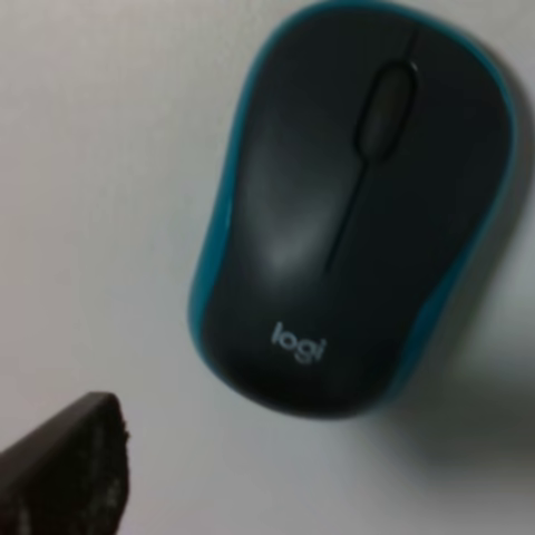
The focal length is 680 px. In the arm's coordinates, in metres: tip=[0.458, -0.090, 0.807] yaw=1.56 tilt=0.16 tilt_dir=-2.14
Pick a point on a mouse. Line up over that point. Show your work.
Mouse: at (365, 181)
Spot straight below the gripper: (380, 386)
Offset right in the picture ≈ -0.004 m
Offset up in the picture ≈ 0.041 m
Picture right, in the arm's axes = (cos(yaw), sin(yaw)) = (cos(1.56), sin(1.56)) = (0.011, 1.000)
Picture up, in the arm's axes = (-sin(yaw), cos(yaw)) = (-1.000, 0.011)
Move = offset right × picture right + offset up × picture up = -0.004 × (0.011, 1.000) + 0.041 × (-1.000, 0.011) = (-0.041, -0.004) m
Target = tip + move = (0.458, -0.090) + (-0.041, -0.004) = (0.417, -0.094) m
Distance to move = √((-0.041)² + (-0.004)²) = 0.041 m
Lined up before moving (within 0.02 m)? 0.041 ≥ 0.02, so no
